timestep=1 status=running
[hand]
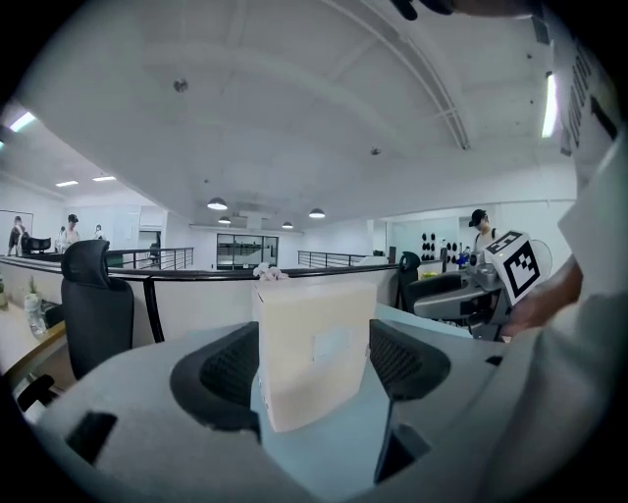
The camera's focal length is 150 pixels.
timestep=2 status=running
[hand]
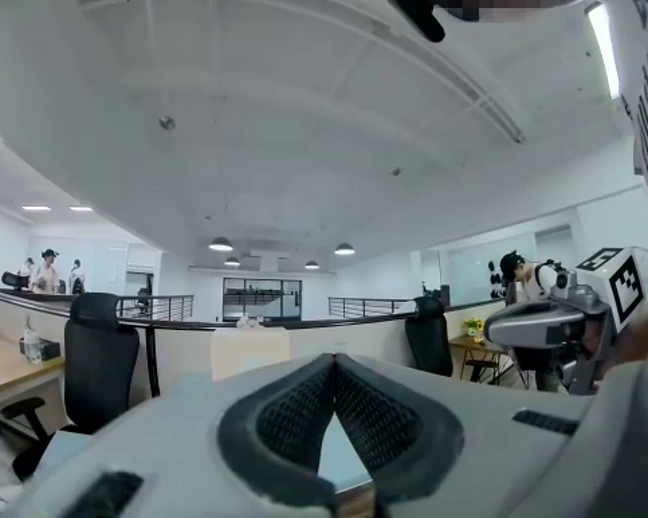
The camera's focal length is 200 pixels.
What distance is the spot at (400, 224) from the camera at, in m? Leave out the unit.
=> 4.85
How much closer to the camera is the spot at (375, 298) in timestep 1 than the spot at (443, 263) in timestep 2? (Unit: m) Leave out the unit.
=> 5.02
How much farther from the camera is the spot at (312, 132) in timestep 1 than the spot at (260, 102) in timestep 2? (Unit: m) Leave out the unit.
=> 0.41
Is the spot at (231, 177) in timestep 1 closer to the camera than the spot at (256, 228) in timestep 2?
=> yes
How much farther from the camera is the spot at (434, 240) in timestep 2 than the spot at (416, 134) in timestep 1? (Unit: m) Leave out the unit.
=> 1.69
